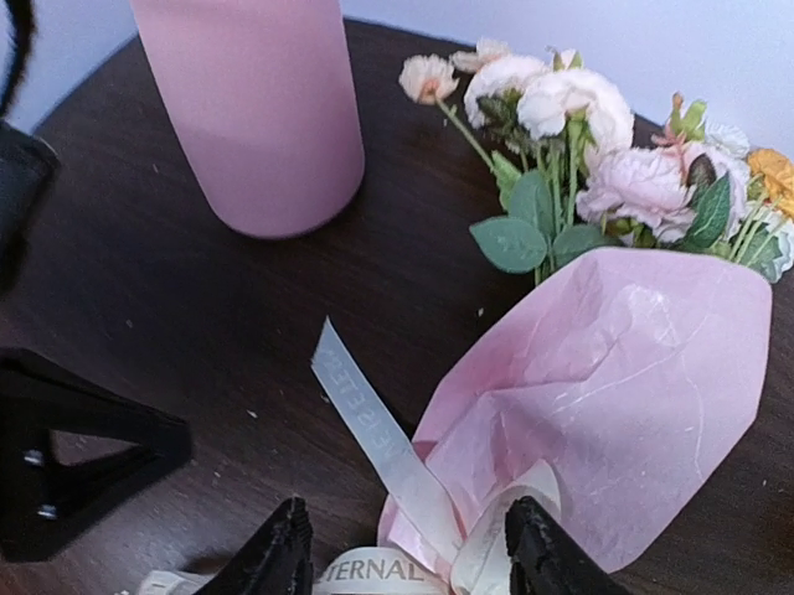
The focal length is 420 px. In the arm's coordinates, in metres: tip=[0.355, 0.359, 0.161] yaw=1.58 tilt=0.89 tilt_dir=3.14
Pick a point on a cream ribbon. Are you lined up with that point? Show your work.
Cream ribbon: pixel (365, 570)
Going straight down, the gripper lands at: (407, 508)
Offset right in the image: about -0.020 m
Offset up in the image: about -0.032 m
Image right, in the arm's axes = (cos(yaw), sin(yaw)) = (cos(1.58), sin(1.58)) = (-0.009, 1.000)
Image up, in the arm's axes = (-sin(yaw), cos(yaw)) = (-1.000, -0.009)
Move = offset right * image right + offset up * image up = -0.020 * (-0.009, 1.000) + (-0.032) * (-1.000, -0.009) = (0.032, -0.020) m
Goal = tip + move = (0.355, 0.359) + (0.032, -0.020) = (0.387, 0.339) m
Distance to move = sqrt(0.032^2 + (-0.020)^2) = 0.038 m
Lined up (within 0.02 m)? 0.038 >= 0.02, so no
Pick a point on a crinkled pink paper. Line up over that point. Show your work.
Crinkled pink paper: pixel (622, 374)
Going straight down, the gripper lands at: (407, 508)
Offset right in the image: about 0.085 m
Offset up in the image: about 0.045 m
Image right, in the arm's axes = (cos(yaw), sin(yaw)) = (cos(1.58), sin(1.58)) = (-0.009, 1.000)
Image up, in the arm's axes = (-sin(yaw), cos(yaw)) = (-1.000, -0.009)
Move = offset right * image right + offset up * image up = 0.085 * (-0.009, 1.000) + 0.045 * (-1.000, -0.009) = (-0.046, 0.085) m
Goal = tip + move = (0.355, 0.359) + (-0.046, 0.085) = (0.309, 0.444) m
Distance to move = sqrt((-0.046)^2 + 0.085^2) = 0.097 m
Lined up already (within 0.02 m)? 0.097 >= 0.02, so no
